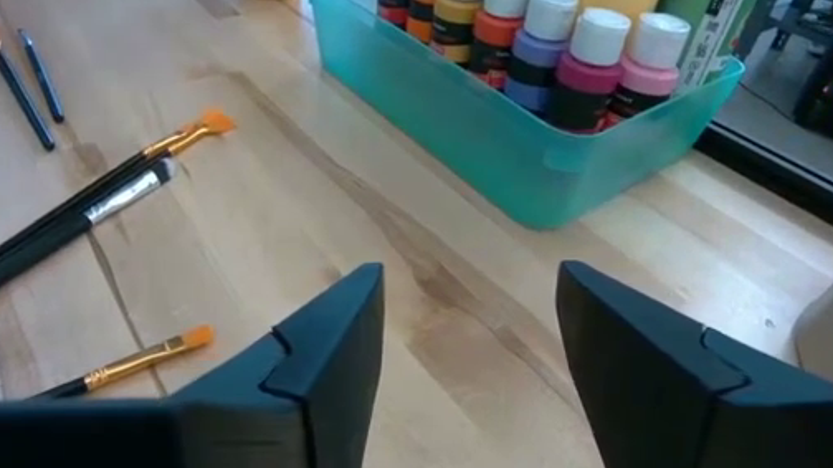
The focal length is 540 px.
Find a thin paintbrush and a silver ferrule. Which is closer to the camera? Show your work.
Thin paintbrush: pixel (197, 336), depth ≈ 21.4 cm
Silver ferrule: pixel (146, 184), depth ≈ 27.9 cm
Compare the depths: 21.4 < 27.9
Closer: thin paintbrush
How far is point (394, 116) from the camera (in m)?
0.357
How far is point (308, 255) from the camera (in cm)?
25.9
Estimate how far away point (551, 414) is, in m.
0.209
